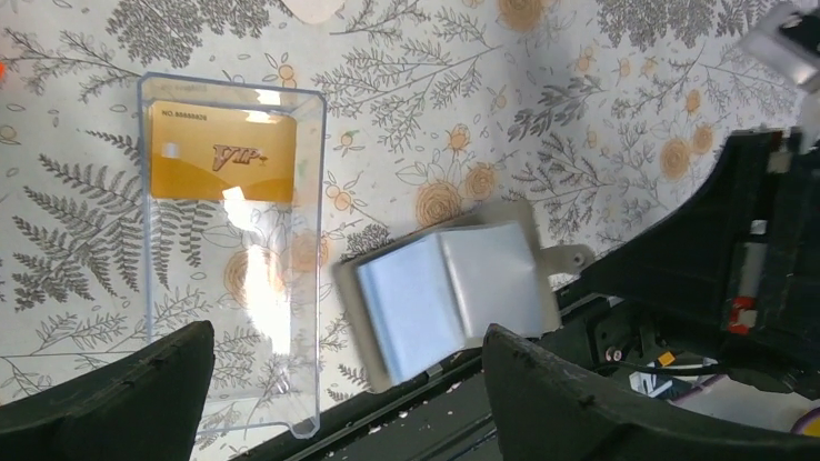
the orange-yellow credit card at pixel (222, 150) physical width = 5.5 cm.
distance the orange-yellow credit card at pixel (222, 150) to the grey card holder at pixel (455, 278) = 19.1 cm.
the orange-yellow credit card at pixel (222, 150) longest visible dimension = 8.6 cm.
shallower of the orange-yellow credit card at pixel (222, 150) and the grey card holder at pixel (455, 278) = The orange-yellow credit card.
